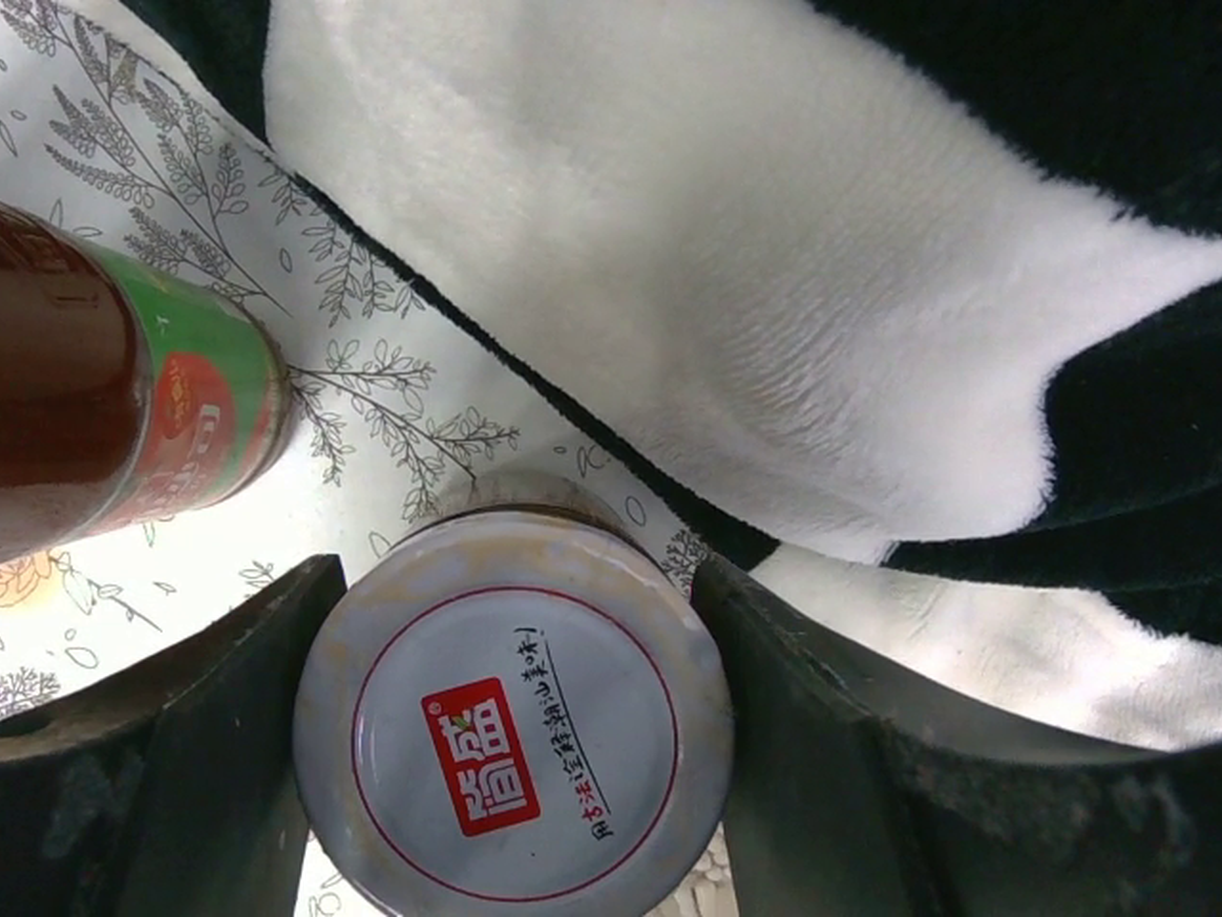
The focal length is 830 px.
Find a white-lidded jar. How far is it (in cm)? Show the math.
Pixel: (516, 711)
Edges: (298, 694), (726, 694)
Span in the image = 726 - 298 = 428 px
Actual span ≈ 5.5 cm
Depth = focal length · actual span / span in the image = 830 · 5.5 / 428 = 10.7 cm
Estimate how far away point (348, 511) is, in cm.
20.5
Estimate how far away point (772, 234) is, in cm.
8.6
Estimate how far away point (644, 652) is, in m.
0.10
